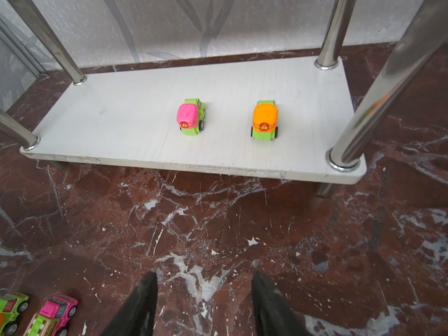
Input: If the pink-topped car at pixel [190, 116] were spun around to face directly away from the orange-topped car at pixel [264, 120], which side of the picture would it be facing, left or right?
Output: left
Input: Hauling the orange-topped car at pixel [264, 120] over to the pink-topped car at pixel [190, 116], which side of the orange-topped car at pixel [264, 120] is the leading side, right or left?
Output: left
